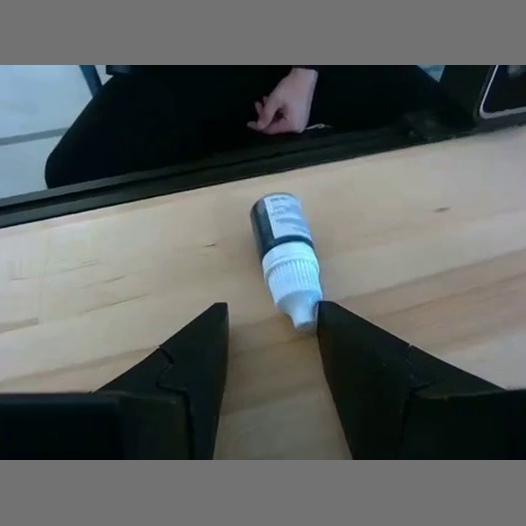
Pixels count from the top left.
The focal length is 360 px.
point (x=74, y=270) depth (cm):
13
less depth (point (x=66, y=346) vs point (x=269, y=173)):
point (x=66, y=346)
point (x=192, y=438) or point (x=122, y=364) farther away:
point (x=122, y=364)
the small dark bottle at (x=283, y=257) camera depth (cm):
11
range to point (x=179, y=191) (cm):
16
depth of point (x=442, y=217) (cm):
14
